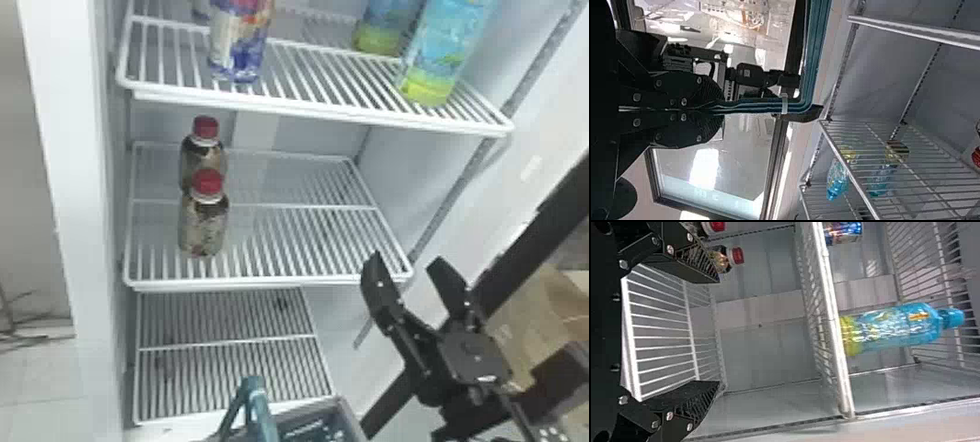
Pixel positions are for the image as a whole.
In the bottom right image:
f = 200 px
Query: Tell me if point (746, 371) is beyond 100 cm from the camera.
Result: No.
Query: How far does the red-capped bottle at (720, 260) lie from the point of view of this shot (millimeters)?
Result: ~458 mm.
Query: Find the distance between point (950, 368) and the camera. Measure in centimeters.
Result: ~45.7 cm.
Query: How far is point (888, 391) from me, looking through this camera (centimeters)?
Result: ~38.3 cm.
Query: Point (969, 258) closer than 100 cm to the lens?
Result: Yes.
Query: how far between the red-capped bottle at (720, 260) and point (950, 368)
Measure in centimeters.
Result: ~58.7 cm.
